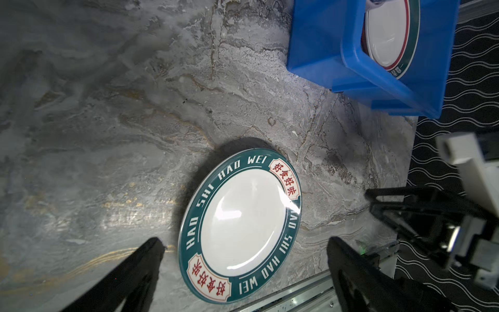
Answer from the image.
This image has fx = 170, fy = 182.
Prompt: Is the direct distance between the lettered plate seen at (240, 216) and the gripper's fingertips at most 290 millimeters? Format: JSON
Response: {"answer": true}

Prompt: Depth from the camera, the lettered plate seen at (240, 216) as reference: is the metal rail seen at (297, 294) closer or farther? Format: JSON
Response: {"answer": "farther"}

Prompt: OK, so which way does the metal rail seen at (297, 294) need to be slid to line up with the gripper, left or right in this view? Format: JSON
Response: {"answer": "left"}

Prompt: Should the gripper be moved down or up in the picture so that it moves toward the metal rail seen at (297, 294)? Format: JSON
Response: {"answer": "down"}

